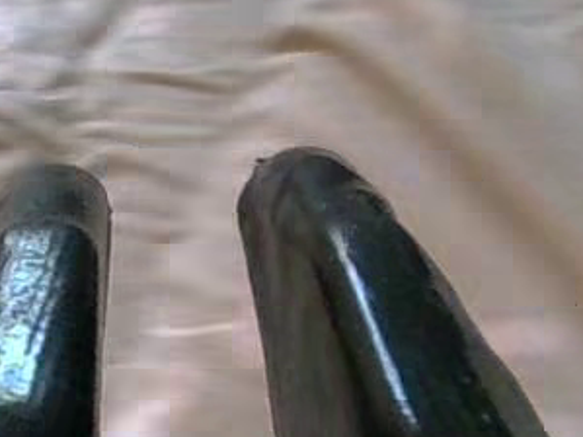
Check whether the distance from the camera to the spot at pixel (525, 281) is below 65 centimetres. yep
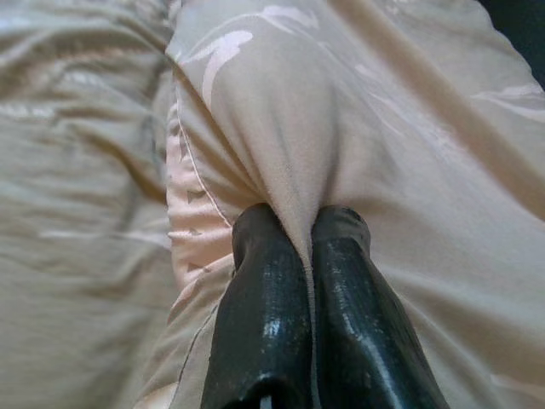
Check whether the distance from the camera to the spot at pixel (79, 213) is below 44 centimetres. yep
